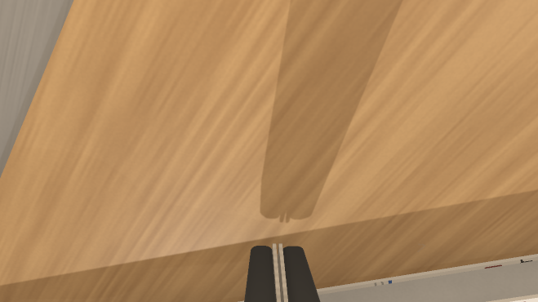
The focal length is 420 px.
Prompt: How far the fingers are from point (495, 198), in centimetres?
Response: 6.2 centimeters

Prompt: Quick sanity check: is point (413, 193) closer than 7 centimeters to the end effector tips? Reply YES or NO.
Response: YES

